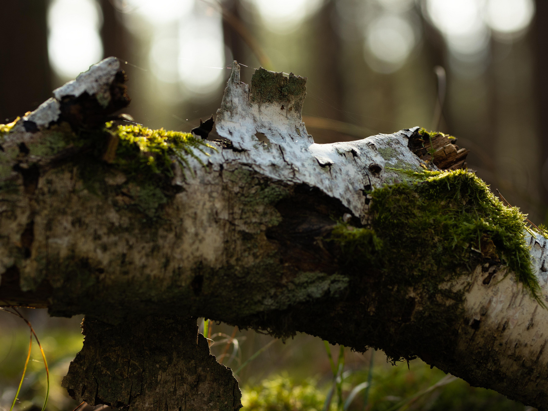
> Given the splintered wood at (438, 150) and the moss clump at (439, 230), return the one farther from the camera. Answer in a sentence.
In terms of distance to the camera, between the splintered wood at (438, 150) and the moss clump at (439, 230) the larger belongs to the splintered wood.
